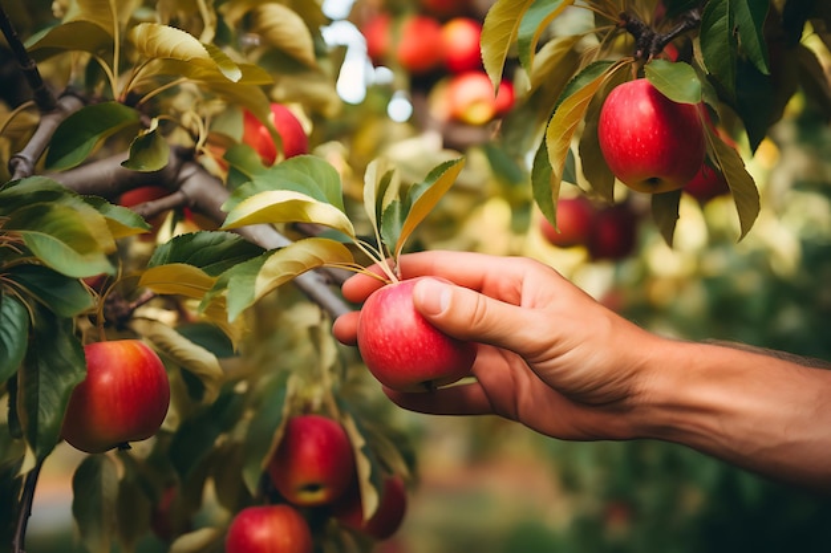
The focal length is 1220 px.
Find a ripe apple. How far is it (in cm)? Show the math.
Position in the image: (408, 344)
Edges: (364, 305), (455, 381)
Span in pixels = √((455 - 364)² + (381 - 305)²) = 119 px
True span ≈ 6.7 cm
Depth = focal length · true span / span in pixels = 1220 · 6.7 / 119 = 68.7 cm
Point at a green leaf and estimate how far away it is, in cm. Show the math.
Position in the image: (48, 381)
Edges: (36, 456), (59, 318)
Span in pixels = √((59 - 36)² + (456 - 318)²) = 140 px
True span ≈ 7.1 cm
Depth = focal length · true span / span in pixels = 1220 · 7.1 / 140 = 61.9 cm
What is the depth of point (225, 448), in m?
0.890
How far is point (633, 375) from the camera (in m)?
0.731
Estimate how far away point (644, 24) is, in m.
0.719
